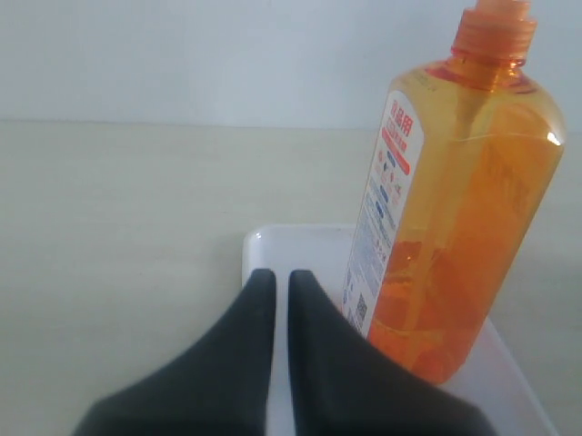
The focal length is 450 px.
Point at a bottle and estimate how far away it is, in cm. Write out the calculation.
Position in the image: (464, 228)
Edge pixels: (377, 144), (532, 217)
Apparent size = sqrt((532 - 377)^2 + (217 - 144)^2) = 171 px
Actual size ≈ 9.7 cm
Depth = focal length * actual size / apparent size = 450 * 9.7 / 171 = 25.5 cm
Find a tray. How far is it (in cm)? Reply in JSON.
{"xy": [300, 246], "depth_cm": 43.4}
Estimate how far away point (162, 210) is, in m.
0.476
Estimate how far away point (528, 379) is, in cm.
32.1
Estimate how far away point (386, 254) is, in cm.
26.7
